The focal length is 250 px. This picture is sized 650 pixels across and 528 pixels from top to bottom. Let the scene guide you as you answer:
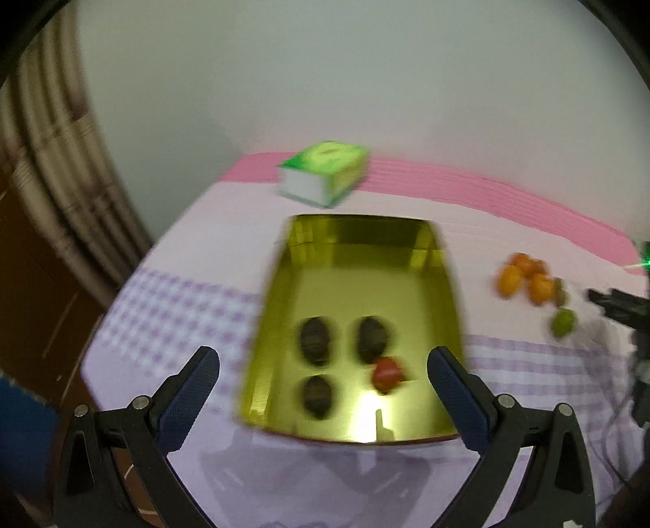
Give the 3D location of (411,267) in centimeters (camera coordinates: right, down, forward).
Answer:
(10.7, -1.2, 29.3)

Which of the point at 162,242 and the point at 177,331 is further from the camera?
the point at 162,242

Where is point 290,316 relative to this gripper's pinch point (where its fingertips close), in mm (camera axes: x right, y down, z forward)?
(-34, 6, 126)

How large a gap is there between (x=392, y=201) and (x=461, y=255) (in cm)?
14.7

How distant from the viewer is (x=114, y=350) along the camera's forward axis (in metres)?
0.229

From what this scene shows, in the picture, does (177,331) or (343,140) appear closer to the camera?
(177,331)

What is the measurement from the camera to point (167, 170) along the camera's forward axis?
65.2 centimetres

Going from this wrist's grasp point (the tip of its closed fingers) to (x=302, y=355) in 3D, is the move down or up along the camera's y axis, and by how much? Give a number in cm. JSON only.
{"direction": "down", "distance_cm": 3.8}

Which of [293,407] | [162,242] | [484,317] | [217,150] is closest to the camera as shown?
[293,407]

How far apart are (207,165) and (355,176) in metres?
0.464

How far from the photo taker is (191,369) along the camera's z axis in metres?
0.081

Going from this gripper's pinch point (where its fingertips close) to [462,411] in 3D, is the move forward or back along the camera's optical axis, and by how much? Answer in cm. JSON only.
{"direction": "back", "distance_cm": 6.1}

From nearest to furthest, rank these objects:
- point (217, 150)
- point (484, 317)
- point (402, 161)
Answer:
point (484, 317) → point (402, 161) → point (217, 150)

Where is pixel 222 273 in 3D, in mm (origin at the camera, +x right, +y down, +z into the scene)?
(-129, -4, 301)

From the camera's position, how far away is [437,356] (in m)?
0.095

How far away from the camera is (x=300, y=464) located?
16.5cm

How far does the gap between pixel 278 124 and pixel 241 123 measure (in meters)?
0.097

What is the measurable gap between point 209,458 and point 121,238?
103.0 cm

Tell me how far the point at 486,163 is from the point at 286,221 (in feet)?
1.457

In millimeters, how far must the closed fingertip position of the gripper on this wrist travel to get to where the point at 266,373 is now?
109

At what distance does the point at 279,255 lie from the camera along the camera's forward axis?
0.251 m

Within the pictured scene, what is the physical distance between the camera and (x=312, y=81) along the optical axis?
397 mm

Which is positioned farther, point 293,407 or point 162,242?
point 162,242

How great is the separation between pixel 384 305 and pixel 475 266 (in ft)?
0.491

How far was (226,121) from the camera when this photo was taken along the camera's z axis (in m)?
0.500

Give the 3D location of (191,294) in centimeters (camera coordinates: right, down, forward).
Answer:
(-16.5, 2.2, 28.2)

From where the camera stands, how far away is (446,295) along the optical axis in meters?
0.231
